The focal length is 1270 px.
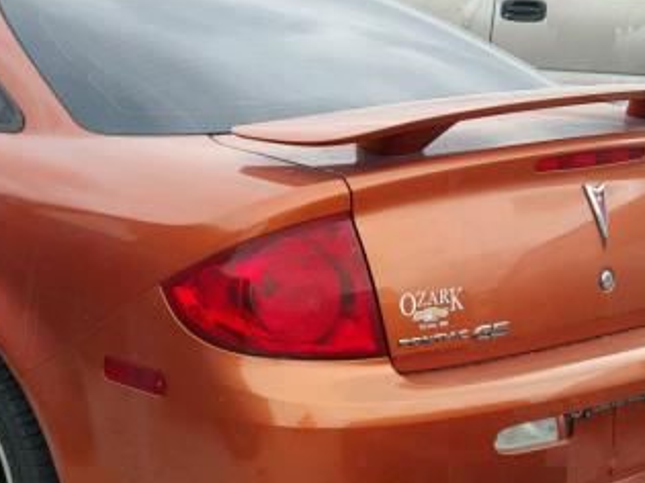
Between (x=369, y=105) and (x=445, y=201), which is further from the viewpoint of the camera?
(x=369, y=105)

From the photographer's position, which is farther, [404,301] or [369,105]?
[369,105]

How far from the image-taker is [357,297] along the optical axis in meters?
2.21

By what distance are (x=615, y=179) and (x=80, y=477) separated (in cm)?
121

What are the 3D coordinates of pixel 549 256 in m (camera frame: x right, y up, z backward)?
(0.42, -0.03, -2.41)

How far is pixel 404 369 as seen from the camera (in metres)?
2.25

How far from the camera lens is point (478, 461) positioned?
2.28 m

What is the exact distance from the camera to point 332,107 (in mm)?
2872

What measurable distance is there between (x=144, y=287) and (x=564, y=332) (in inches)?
31.3

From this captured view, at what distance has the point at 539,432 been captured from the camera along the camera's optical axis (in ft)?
7.76

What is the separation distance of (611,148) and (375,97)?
2.00ft

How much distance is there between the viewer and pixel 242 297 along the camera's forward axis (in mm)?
2190

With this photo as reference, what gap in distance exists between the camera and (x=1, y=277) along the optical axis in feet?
8.41

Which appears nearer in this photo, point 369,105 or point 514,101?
point 514,101

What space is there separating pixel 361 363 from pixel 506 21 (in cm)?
531

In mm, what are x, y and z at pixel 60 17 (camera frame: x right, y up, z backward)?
(-607, 520, -2934)

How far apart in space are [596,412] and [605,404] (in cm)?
3

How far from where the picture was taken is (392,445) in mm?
2188

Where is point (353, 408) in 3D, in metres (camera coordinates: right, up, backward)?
(0.05, -0.28, -2.17)

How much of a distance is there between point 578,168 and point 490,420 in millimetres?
556

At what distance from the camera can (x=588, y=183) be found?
2530 mm
